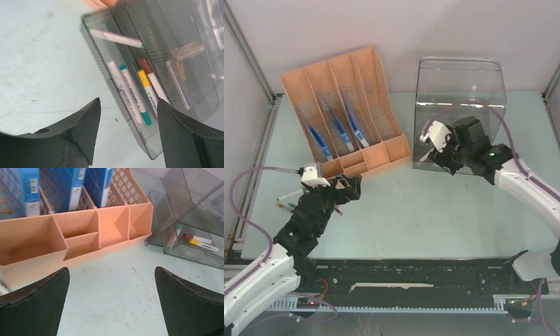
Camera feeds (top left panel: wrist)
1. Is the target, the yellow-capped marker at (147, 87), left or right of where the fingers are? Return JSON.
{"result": "right"}
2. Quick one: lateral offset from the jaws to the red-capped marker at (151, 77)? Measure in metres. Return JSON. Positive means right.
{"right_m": 0.040}
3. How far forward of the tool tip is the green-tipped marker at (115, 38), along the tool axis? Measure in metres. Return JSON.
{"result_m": 0.126}
